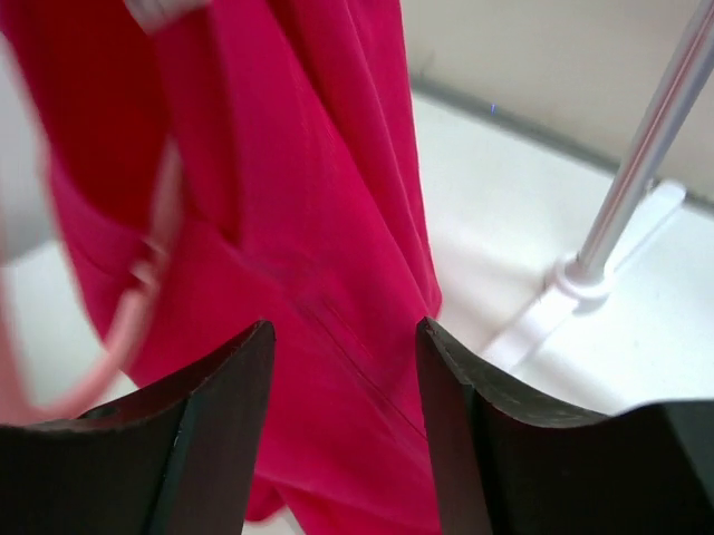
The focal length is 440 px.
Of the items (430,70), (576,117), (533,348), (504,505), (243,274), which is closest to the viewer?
(504,505)

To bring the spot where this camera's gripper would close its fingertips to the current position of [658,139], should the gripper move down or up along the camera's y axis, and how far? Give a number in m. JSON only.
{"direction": "up", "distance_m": 0.107}

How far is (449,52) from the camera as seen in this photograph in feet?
2.276

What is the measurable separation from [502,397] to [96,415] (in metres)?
0.070

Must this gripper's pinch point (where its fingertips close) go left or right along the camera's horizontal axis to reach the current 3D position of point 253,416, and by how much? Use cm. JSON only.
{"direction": "left", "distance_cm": 2.4}

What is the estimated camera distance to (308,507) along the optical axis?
27.5 cm

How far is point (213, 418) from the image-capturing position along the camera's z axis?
9.0 cm

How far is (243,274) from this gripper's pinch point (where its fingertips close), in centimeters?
4.0

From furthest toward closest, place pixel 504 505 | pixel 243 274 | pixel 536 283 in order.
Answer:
pixel 536 283 > pixel 243 274 > pixel 504 505

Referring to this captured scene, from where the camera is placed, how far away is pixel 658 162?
0.308 meters

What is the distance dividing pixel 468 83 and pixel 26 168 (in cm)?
64.8

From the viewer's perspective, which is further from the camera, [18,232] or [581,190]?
[18,232]

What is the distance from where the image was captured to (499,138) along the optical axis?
62.5cm

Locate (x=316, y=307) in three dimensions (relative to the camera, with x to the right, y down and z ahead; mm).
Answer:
(-15, 13, 156)

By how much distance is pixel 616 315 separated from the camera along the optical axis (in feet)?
1.369

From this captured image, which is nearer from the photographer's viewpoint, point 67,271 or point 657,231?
point 657,231

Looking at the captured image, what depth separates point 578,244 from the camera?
0.480 m

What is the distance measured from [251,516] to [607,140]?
0.593m

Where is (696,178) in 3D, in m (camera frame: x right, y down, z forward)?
(0.401, -0.109, 0.517)

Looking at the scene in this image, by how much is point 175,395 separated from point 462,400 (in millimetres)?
55

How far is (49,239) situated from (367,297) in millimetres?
663

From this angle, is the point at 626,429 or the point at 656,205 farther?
the point at 656,205

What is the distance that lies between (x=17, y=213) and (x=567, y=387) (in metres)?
0.717

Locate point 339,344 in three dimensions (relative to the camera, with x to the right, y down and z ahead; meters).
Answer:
(-0.007, 0.028, 0.165)

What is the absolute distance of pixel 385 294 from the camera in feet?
0.510

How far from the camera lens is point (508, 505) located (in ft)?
0.205

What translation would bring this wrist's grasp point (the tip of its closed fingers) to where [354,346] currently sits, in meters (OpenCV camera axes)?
(0.003, 0.009, 0.016)
